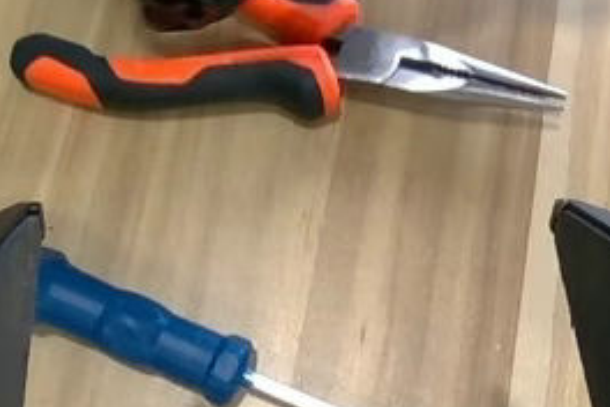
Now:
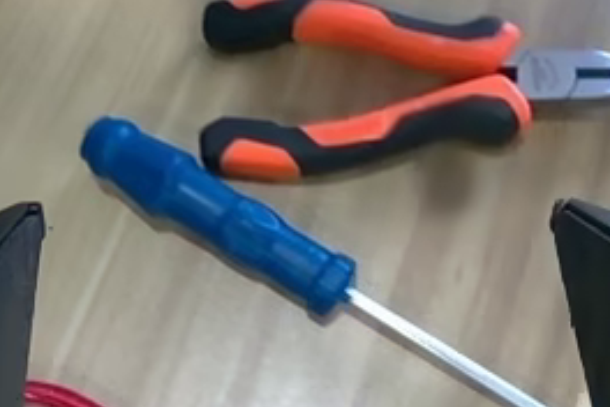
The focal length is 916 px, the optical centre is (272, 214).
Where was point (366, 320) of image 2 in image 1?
[269, 400]
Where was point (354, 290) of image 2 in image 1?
[254, 373]
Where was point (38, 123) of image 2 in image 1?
out of view
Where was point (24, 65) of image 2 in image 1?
out of view
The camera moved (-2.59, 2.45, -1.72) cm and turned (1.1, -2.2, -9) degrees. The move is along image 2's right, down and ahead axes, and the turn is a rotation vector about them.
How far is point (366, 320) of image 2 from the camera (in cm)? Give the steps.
In image 1: (269, 400)
Lens distortion: small
With the camera's turn undone = (269, 400) rotated by (-1.1, 2.2, 9) degrees = (274, 418)
Shift in y = 418 - 320 = 98 px
Pixels from centre = 418 - 214 = 204 px
Depth = (focal length * move down - pixels from centre * move ahead) / shift = (916 * 2.45 - 204 * (-1.72)) / 98 = (2244.2 - (-350.88)) / 98 = 2595.08 / 98 = 26.5 cm
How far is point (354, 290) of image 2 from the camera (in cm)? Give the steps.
In image 1: (254, 373)
Lens distortion: small
With the camera's turn undone = (254, 373) rotated by (-1.1, 2.2, 9) degrees = (263, 389)
Shift in y = 389 - 290 = 99 px
Pixels from centre = 389 - 214 = 175 px
Depth = (focal length * move down - pixels from centre * move ahead) / shift = (916 * 2.45 - 175 * (-1.72)) / 99 = (2244.2 - (-301)) / 99 = 2545.2 / 99 = 25.7 cm
